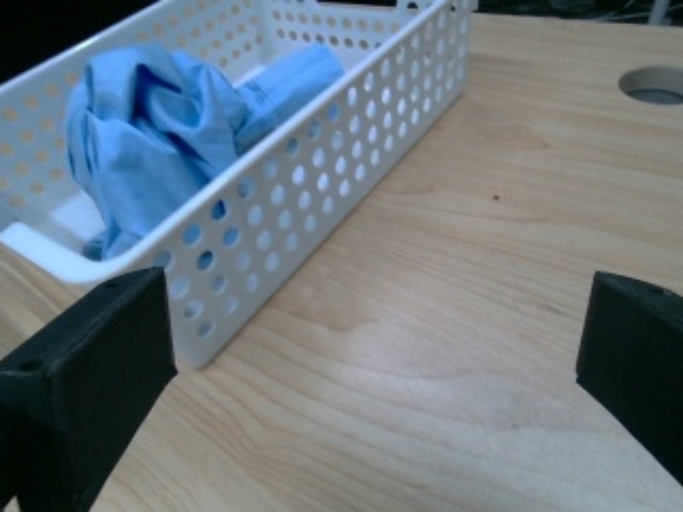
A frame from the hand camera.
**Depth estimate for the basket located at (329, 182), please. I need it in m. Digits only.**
0.235

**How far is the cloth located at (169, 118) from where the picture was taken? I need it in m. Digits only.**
0.172

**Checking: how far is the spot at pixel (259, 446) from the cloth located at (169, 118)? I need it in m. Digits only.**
0.133

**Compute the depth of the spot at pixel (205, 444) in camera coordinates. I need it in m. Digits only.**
0.190

